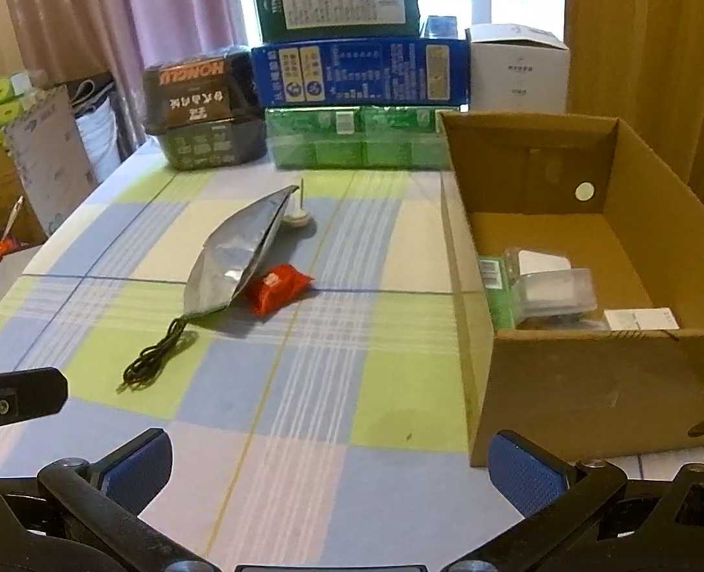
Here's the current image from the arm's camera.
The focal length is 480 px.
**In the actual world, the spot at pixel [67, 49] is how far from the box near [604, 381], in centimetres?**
about 208.5 cm

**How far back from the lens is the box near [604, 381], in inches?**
about 9.9 in

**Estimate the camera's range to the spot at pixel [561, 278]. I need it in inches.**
about 12.8 in

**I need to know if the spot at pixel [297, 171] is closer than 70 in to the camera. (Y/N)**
Y

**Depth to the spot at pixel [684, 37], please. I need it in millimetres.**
about 609 mm

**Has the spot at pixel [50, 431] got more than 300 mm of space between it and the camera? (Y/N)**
Y

